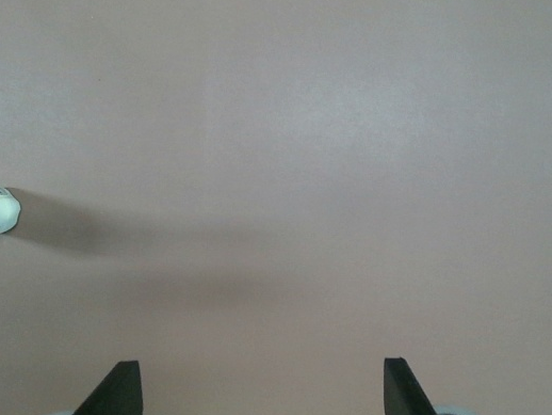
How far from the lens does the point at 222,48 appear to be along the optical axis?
61.4cm

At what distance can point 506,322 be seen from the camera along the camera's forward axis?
649 mm

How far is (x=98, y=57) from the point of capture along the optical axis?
62.0cm

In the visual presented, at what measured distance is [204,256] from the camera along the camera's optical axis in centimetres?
65.0

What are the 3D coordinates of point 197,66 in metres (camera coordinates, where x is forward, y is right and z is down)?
(0.617, -0.115, -0.208)

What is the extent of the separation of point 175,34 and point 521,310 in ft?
2.262

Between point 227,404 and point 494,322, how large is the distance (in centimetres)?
45.9

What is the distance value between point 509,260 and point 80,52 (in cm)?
73.1

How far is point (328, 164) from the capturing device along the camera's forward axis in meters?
0.628

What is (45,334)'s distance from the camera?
0.673 metres

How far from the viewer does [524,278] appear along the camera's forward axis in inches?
25.18

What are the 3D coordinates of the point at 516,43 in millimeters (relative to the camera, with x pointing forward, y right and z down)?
(600, 357, -244)

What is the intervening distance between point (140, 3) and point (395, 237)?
517 millimetres

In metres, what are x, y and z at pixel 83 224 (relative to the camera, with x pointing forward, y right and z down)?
(0.650, -0.299, 0.027)

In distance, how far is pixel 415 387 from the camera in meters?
0.121

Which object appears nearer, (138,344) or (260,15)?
(260,15)

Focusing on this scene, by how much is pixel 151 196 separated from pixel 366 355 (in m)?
0.425

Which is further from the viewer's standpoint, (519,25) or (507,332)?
(507,332)

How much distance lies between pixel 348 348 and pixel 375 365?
5.4 centimetres

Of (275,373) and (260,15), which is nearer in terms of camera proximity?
(260,15)

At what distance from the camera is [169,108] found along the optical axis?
62.6 centimetres
